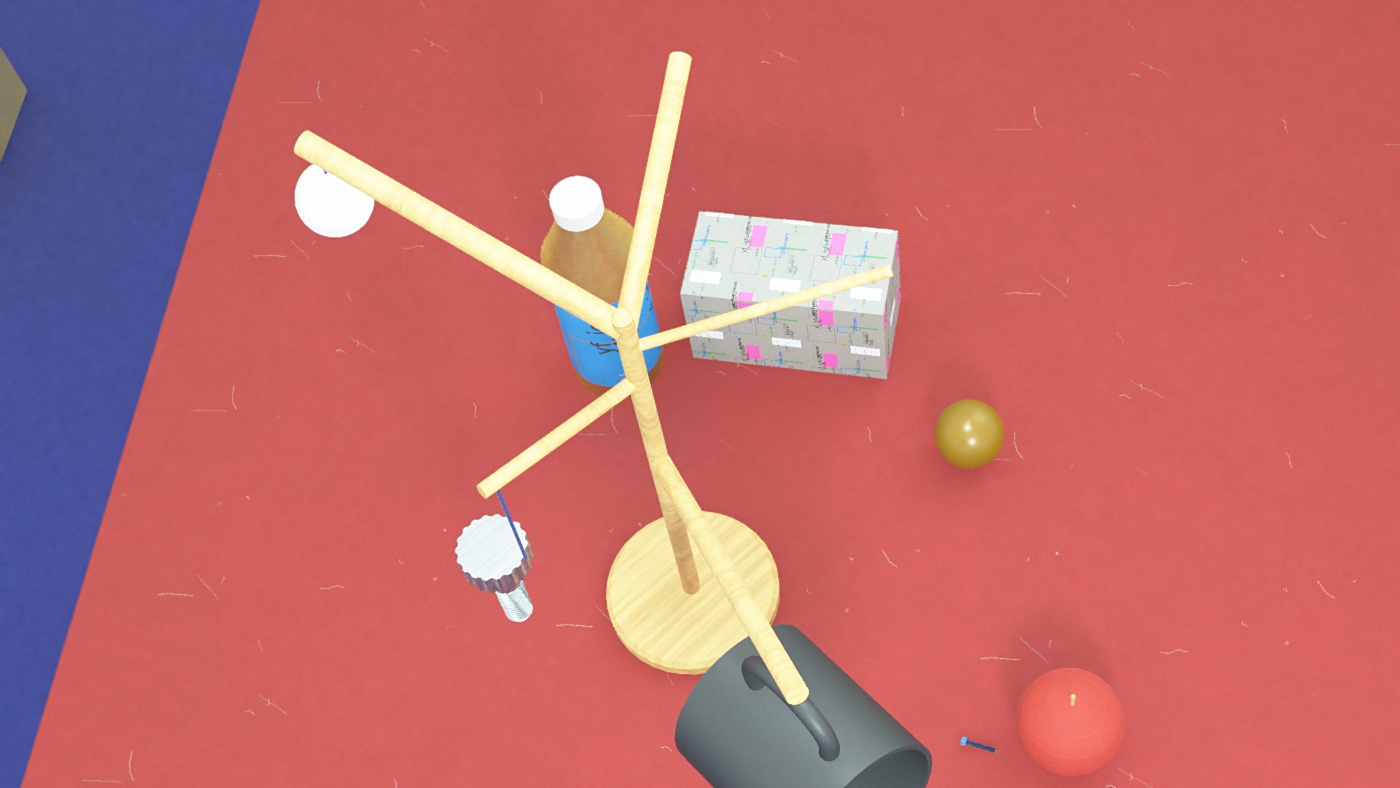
how wide is the ball located at (330,204), more than 2 cm? -> yes
Roughly how far is the bolt located at (497,563) from the mug located at (787,737) in the actual scene? -> 18 cm
what depth is the ball located at (330,204) at -> 103 cm
At what distance from the camera does the mug located at (787,737) appear? -> 100 cm
